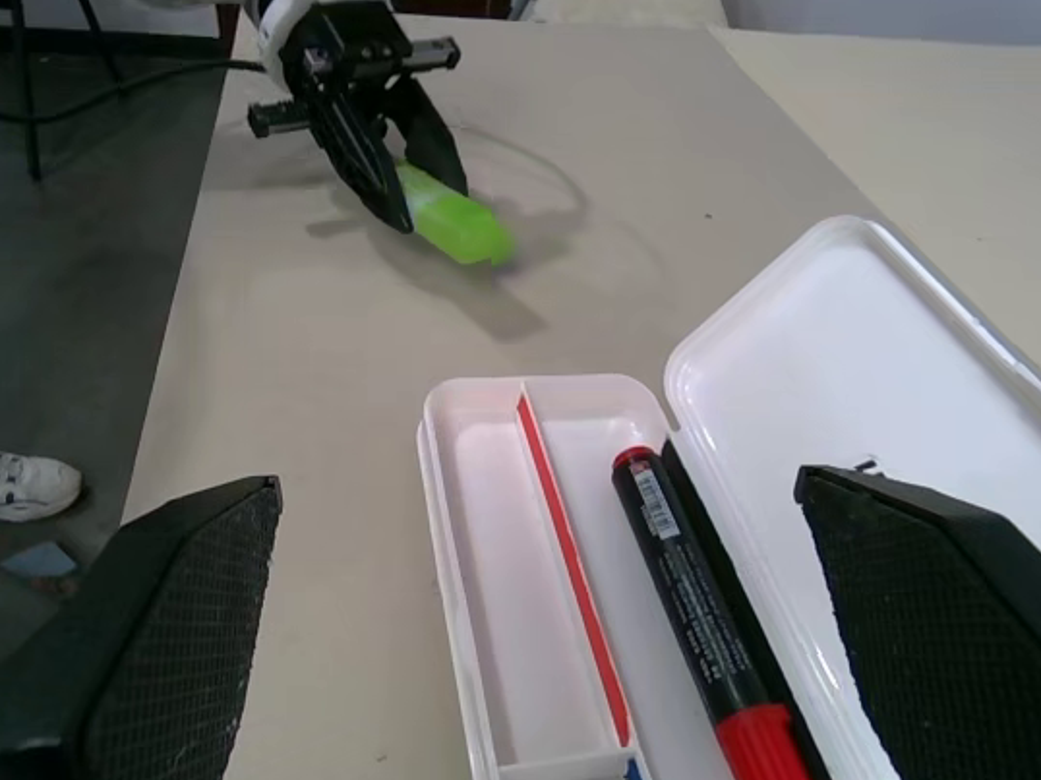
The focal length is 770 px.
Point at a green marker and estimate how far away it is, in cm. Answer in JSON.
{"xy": [449, 219], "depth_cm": 31.7}
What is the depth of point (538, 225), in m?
0.381
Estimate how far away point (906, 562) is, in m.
0.079
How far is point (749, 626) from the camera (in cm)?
22.4
